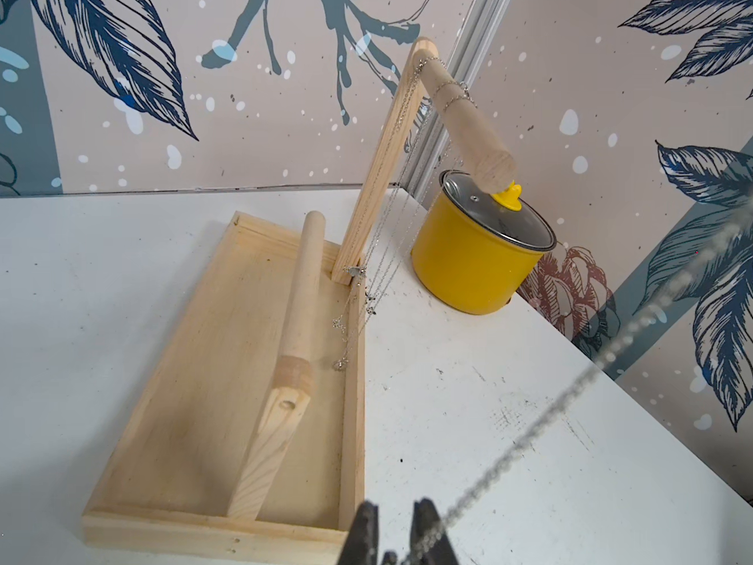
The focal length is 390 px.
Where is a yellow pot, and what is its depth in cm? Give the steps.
Location: (478, 250)
Edges: (422, 226), (531, 269)
Apparent size = √((531 - 422)² + (269 - 226)²) = 117 px
Physical size ≈ 14.8 cm
Distance from the camera = focal length × physical size / apparent size = 390 × 14.8 / 117 = 49.3 cm
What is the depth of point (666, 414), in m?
0.59
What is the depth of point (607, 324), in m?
0.61
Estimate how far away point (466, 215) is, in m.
0.45
